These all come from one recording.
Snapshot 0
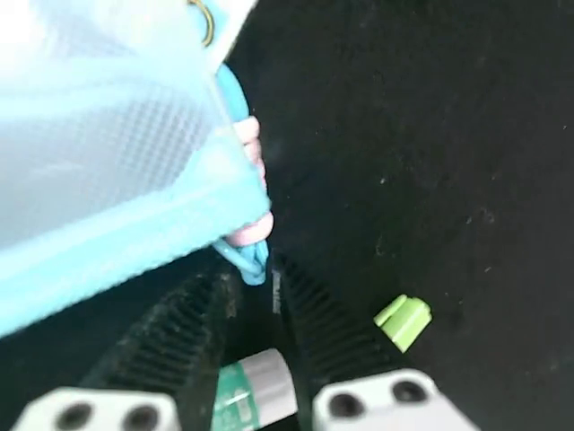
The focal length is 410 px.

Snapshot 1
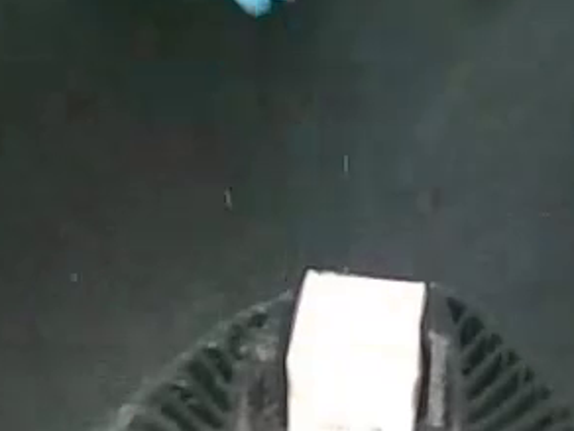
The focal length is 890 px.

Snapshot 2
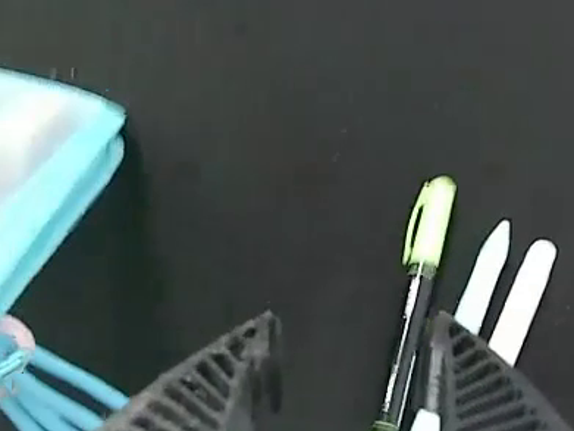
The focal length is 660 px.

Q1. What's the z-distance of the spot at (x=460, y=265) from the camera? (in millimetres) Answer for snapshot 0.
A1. 164 millimeters

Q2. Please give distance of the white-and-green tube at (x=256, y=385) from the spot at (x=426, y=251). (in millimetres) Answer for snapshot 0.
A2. 81 millimeters

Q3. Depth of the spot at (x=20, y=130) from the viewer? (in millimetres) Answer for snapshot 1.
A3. 214 millimeters

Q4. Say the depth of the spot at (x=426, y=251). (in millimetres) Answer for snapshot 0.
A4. 156 millimeters

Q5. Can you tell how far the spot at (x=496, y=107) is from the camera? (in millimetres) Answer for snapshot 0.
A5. 157 millimeters

